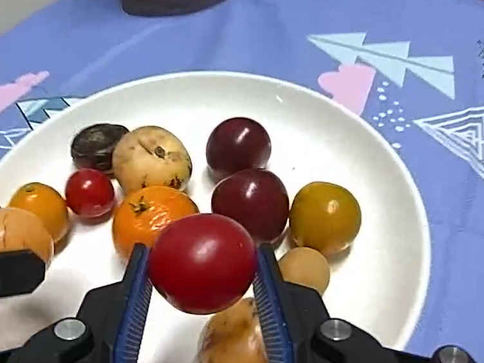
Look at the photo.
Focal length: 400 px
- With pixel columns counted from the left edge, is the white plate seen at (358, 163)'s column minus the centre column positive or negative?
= positive
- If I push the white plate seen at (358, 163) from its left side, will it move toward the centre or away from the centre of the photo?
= away from the centre
